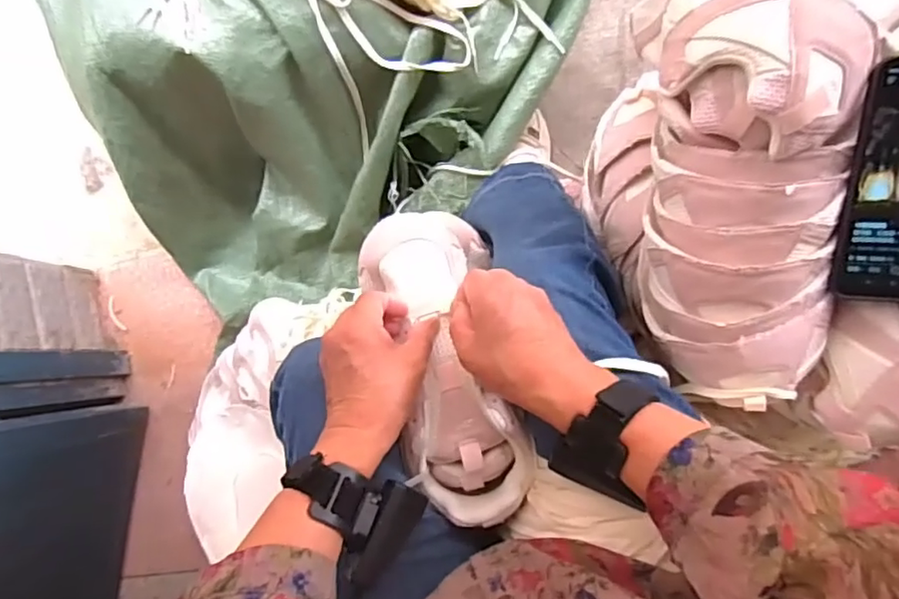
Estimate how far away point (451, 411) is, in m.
0.442
